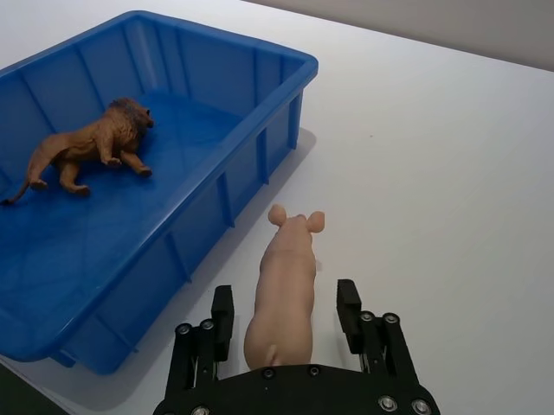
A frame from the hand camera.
(1) Along the viewing direction, how far away is the pale pink pig doll? Roughly is fine. Answer in a sentence.
Solution: The depth is 6 inches.
(2) Do you have the blue box in sight? Reply YES or NO.
Solution: YES
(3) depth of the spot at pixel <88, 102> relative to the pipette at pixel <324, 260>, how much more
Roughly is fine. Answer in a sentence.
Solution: There isn't a pipette in this view.
(4) Estimate how far from the lens the reddish-brown lion doll is. Roughly is fine. Tell me briefly.
Solution: Somewhere near 10 inches.
